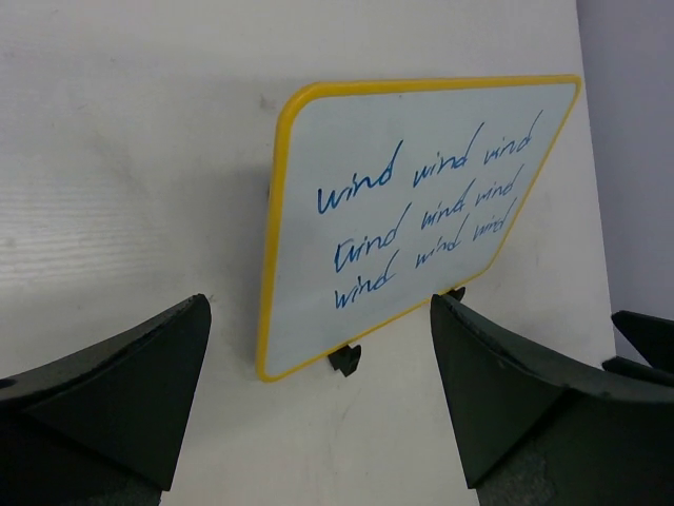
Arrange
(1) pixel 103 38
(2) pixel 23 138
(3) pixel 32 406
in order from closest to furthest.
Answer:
(3) pixel 32 406 < (2) pixel 23 138 < (1) pixel 103 38

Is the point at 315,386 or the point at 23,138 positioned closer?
the point at 23,138

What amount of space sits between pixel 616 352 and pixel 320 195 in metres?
0.762

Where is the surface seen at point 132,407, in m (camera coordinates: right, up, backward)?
(-0.047, -0.034, -0.094)

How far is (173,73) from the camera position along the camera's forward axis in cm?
29.5

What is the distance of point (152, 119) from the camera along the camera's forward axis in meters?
0.285

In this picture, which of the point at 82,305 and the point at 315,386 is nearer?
the point at 82,305

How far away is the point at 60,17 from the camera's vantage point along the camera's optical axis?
0.842 ft

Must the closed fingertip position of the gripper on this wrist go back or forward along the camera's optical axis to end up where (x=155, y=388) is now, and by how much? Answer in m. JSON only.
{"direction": "back", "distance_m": 0.043}

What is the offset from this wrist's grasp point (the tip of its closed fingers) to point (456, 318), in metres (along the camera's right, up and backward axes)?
(0.041, -0.001, 0.028)

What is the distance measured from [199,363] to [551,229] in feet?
1.934

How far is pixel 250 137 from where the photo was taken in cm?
32.8

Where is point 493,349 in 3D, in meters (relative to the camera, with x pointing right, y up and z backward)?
(0.036, -0.021, -0.094)

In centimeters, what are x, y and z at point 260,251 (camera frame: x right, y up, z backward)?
(-5.9, 0.5, -32.8)

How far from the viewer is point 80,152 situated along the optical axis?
10.19 inches

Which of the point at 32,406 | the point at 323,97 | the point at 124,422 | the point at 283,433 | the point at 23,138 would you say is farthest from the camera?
the point at 283,433

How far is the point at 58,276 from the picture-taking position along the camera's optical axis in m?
0.248

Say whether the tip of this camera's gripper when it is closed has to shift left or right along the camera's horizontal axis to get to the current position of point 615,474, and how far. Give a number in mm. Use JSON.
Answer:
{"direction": "right", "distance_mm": 44}

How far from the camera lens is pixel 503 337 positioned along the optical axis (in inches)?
3.97

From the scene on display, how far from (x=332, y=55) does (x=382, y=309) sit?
236 mm

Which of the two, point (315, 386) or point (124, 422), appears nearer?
point (124, 422)

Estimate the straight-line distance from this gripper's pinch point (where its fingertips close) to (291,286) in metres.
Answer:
0.102

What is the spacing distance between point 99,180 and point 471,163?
0.836ft

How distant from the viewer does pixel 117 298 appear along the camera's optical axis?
0.266 meters

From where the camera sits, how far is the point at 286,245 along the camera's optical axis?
0.739 feet

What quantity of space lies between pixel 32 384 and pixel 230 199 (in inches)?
9.91

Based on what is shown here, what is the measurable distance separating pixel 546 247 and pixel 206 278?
490 mm
